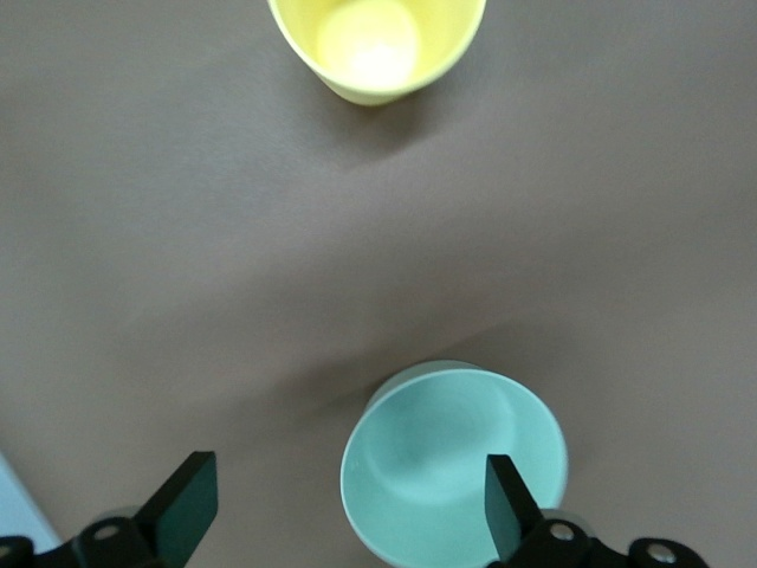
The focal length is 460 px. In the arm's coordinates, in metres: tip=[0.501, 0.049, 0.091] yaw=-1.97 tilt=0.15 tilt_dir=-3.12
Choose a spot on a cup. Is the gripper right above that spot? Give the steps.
Cup: at (376, 50)
Where the gripper would land: (353, 357)
Error right in the picture ~ 0.017 m
Error up in the picture ~ 0.163 m
Picture right, in the arm's axes = (cos(yaw), sin(yaw)) = (cos(-1.97), sin(-1.97)) = (-0.389, -0.921)
Picture up, in the arm's axes = (-sin(yaw), cos(yaw)) = (0.921, -0.389)
Move = error right * picture right + error up * picture up = 0.017 * (-0.389, -0.921) + 0.163 * (0.921, -0.389) = (0.144, -0.079) m
Goal = tip + move = (0.501, 0.049) + (0.144, -0.079) = (0.645, -0.030) m
Distance to move = sqrt(0.144**2 + (-0.079)**2) = 0.164 m
Lined up (within 0.02 m)? 0.164 >= 0.02, so no
